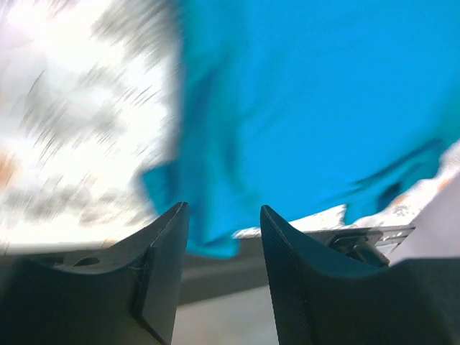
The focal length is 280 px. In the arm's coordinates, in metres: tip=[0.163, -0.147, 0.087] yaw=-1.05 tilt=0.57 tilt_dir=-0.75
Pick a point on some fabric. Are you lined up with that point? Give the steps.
Fabric: pixel (290, 78)
Where the gripper would land: (169, 142)
Offset right in the image ≈ 0.098 m
Offset up in the image ≈ 0.027 m
Image right, in the arm's axes = (cos(yaw), sin(yaw)) = (cos(-1.05), sin(-1.05)) = (0.498, -0.867)
Image up, in the arm's axes = (-sin(yaw), cos(yaw)) = (0.867, 0.498)
Move = offset right × image right + offset up × image up = 0.098 × (0.498, -0.867) + 0.027 × (0.867, 0.498) = (0.072, -0.072) m
Goal = tip + move = (0.163, -0.147) + (0.072, -0.072) = (0.235, -0.219) m
Length of the move = √(0.072² + (-0.072)²) = 0.102 m
Lined up (within 0.02 m)? 0.102 ≥ 0.02, so no
